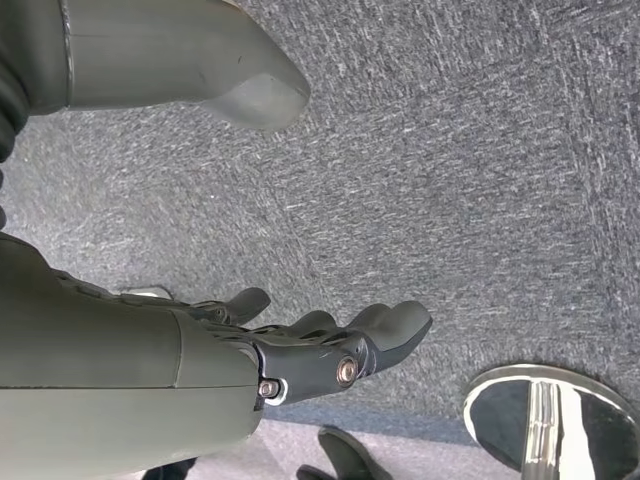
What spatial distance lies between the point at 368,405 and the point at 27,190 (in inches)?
45.64

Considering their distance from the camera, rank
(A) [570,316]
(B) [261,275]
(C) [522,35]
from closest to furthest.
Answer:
(C) [522,35], (A) [570,316], (B) [261,275]

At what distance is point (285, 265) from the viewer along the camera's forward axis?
0.97 metres

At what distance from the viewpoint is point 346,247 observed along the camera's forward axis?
2.854ft

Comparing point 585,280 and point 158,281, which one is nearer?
point 585,280

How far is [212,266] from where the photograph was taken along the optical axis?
1.08 m

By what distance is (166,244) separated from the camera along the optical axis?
110.7 centimetres

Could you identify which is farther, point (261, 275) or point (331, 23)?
point (261, 275)

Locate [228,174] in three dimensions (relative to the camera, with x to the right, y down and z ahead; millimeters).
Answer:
(-190, -135, 889)

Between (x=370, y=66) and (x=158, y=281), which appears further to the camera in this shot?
(x=158, y=281)

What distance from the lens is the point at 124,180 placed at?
1.04 meters

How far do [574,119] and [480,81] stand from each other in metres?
0.13

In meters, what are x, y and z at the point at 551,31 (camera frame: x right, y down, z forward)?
(0.287, -0.259, 0.540)

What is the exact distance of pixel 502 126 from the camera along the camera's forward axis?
2.050ft

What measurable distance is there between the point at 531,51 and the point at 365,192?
330 mm

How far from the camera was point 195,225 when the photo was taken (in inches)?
40.09

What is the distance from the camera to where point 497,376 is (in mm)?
870

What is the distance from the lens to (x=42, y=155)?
111.9 centimetres

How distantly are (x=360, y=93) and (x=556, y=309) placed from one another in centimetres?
50.0

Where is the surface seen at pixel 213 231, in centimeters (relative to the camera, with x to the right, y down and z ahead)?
(-25.0, -2.0, 100.6)

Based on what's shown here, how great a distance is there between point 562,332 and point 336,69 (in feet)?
1.98

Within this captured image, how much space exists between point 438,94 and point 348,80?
140 millimetres

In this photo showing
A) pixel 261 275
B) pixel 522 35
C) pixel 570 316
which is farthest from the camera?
pixel 261 275
